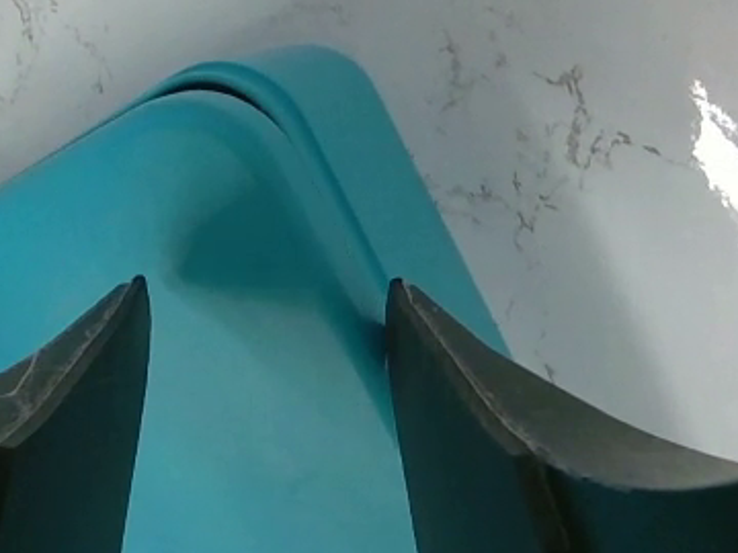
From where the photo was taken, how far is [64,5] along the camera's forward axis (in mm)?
226

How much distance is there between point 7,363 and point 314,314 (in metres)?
0.076

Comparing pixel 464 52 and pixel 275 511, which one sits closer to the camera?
pixel 275 511

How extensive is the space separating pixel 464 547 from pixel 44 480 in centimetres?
4.8

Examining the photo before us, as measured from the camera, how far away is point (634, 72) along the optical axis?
0.190 metres

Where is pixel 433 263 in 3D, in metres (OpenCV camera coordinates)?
(0.015, -0.003, 0.192)

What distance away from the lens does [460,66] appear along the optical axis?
200 millimetres

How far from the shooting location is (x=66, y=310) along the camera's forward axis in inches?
6.30

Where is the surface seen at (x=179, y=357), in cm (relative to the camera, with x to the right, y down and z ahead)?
(-3.7, 1.6, 15.4)

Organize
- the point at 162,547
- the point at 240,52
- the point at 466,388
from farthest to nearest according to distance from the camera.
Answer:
1. the point at 240,52
2. the point at 162,547
3. the point at 466,388

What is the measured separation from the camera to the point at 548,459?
0.076 meters

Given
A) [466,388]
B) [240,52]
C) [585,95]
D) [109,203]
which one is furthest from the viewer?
[240,52]

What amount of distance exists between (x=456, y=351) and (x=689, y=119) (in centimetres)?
11.0

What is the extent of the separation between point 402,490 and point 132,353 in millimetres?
55

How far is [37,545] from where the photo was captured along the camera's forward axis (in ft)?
0.262

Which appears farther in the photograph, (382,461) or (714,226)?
(714,226)

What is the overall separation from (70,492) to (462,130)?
0.142 m

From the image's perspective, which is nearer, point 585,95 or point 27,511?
point 27,511

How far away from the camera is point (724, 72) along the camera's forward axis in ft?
0.606

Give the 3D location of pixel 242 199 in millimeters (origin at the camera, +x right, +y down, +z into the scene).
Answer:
(-23, -14, 141)

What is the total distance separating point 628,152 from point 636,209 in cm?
1.4

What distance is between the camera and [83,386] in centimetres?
9.8

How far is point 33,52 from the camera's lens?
23.4cm
